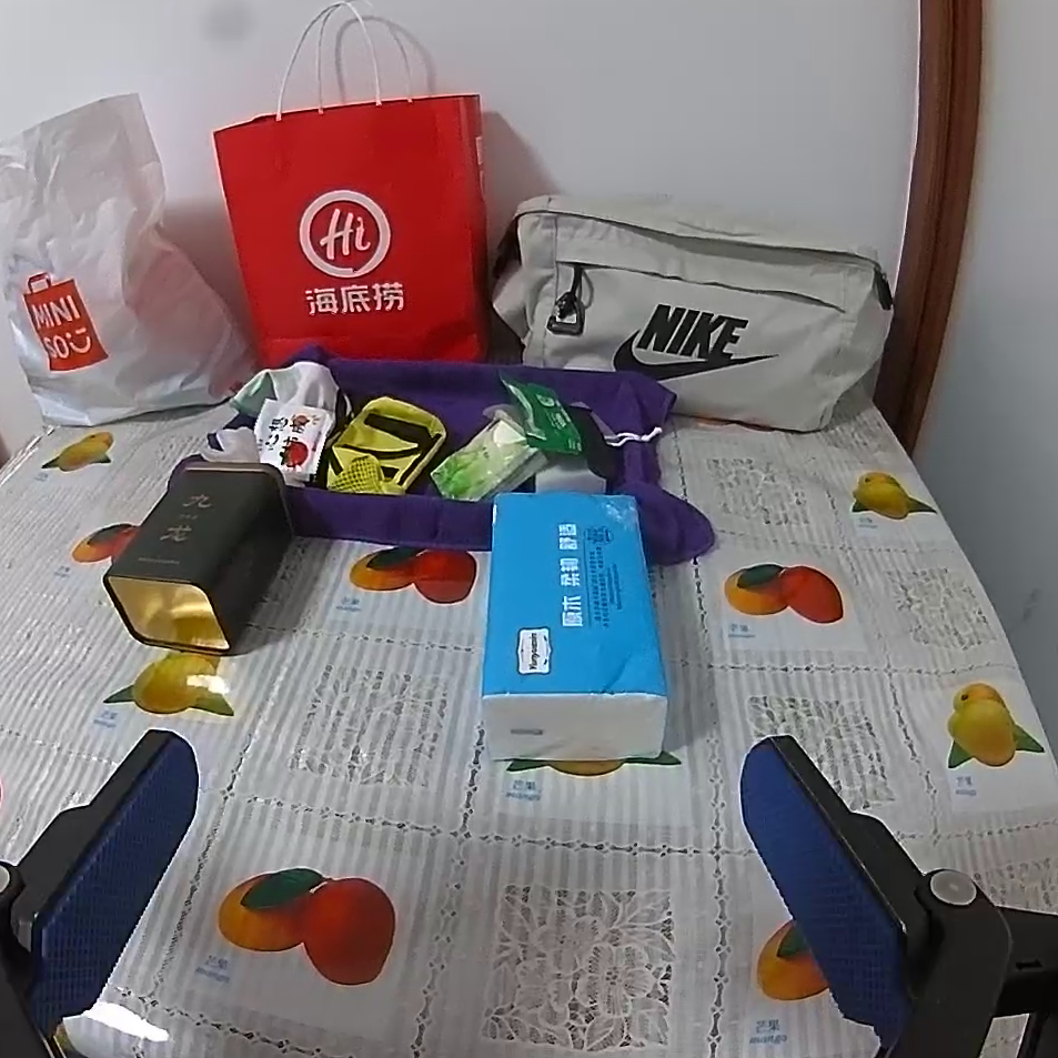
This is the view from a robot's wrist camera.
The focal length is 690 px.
grip width for the blue tissue pack at x=570, y=656: 8.4 centimeters
distant one of the blue tissue pack at x=570, y=656, the purple cloth at x=459, y=391: the purple cloth
real distance the blue tissue pack at x=570, y=656 to the purple cloth at x=459, y=391: 35.9 centimeters
